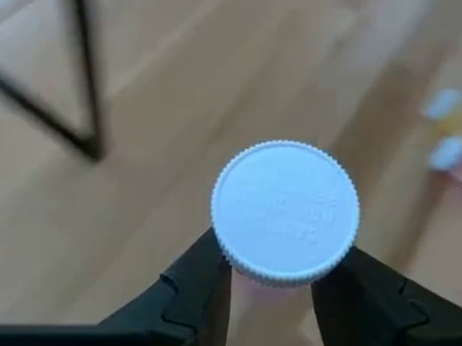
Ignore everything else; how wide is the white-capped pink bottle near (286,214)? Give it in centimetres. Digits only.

2.7

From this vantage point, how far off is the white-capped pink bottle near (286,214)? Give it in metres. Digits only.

0.072

